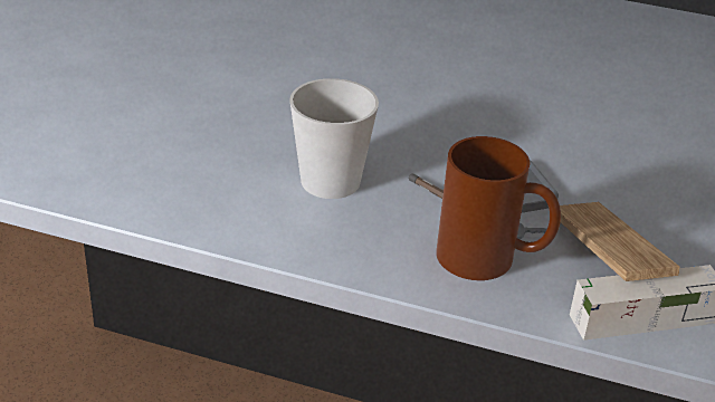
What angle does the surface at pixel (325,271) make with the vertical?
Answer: 90°
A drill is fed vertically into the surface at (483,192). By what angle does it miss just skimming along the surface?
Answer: 0°
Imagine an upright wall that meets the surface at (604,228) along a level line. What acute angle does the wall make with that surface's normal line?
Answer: 16°
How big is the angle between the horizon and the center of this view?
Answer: 36°
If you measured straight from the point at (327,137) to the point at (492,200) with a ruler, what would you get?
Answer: 18 centimetres
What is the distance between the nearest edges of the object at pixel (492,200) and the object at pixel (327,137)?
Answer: 10 centimetres
